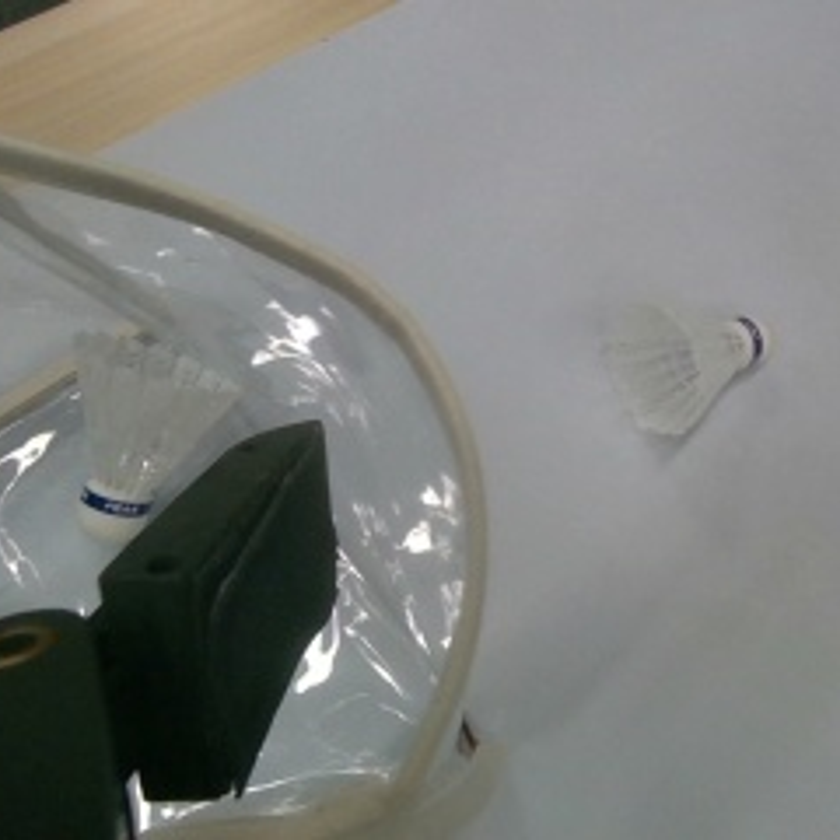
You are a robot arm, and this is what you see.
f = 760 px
- the loose shuttlecock at x=680, y=362 distance from viewpoint (centimeters): 38.1
- the loose shuttlecock at x=680, y=362 est. width (centimeters): 6.3
